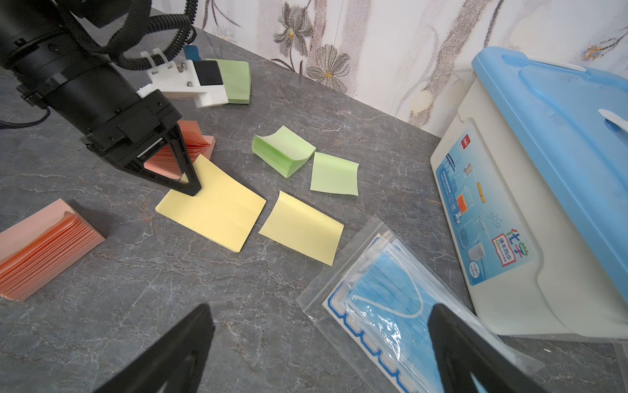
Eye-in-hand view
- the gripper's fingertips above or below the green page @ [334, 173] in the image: below
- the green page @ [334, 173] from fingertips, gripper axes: right 2.3 cm, down 5.7 cm and forward 29.0 cm
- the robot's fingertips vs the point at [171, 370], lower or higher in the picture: higher
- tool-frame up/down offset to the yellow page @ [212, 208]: down 6.3 cm
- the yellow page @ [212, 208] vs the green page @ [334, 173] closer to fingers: the yellow page
